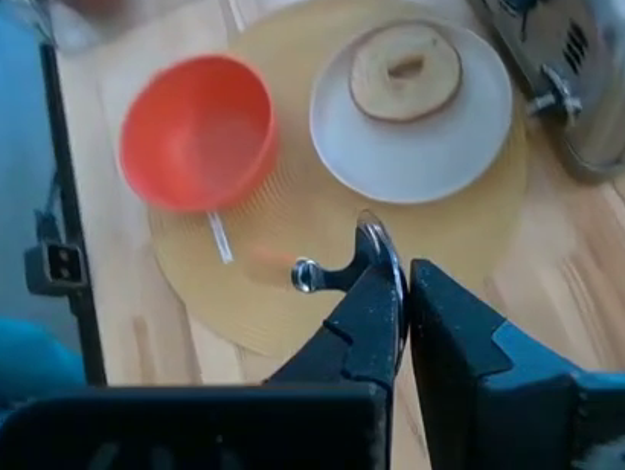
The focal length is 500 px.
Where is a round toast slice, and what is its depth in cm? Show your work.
Location: (407, 69)
Endpoints: (351, 71), (461, 71)
Span in pixels = 461 − 351 = 110 px
Physical span ≈ 10.3 cm
Depth = focal length × physical span ÷ span in pixels = 500 × 10.3 ÷ 110 = 46.8 cm
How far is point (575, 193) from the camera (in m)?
0.422
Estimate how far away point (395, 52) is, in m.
0.472
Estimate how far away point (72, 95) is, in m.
0.583
